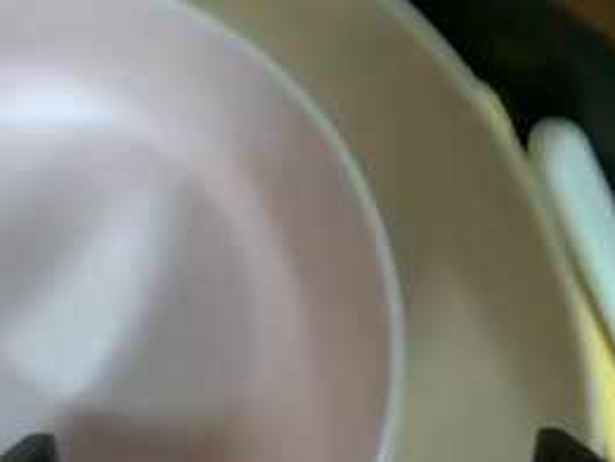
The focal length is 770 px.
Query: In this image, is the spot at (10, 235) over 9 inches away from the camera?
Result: No.
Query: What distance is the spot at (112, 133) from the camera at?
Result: 6.4 inches.
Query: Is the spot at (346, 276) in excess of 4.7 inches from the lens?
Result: Yes.
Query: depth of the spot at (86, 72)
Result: 6.0 inches.
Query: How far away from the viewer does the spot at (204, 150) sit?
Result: 6.4 inches.
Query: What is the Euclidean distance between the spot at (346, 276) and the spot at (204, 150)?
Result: 1.6 inches.
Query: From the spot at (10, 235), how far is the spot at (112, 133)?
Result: 1.2 inches.
